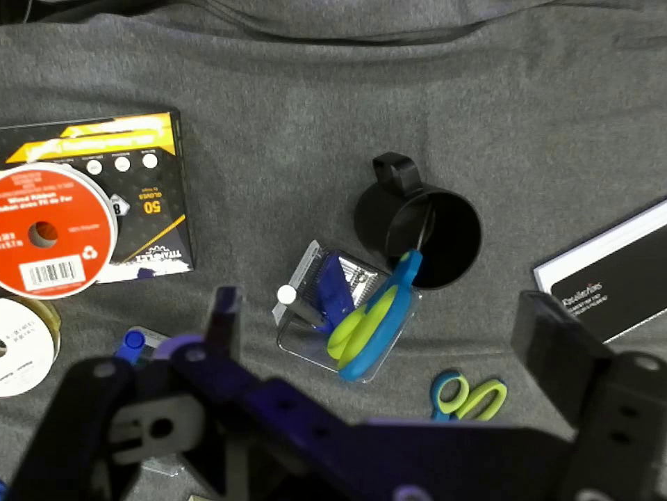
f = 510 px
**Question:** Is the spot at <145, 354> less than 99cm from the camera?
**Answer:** yes

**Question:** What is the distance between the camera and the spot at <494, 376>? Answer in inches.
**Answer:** Roughly 23in from the viewpoint.

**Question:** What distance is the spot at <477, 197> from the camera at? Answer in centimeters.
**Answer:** Depth: 52cm.

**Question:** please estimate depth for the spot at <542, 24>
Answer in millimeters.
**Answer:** Roughly 488mm.

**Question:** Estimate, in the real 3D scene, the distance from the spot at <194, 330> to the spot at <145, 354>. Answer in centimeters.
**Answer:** I'd say 6cm.

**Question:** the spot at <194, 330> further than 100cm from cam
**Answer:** no

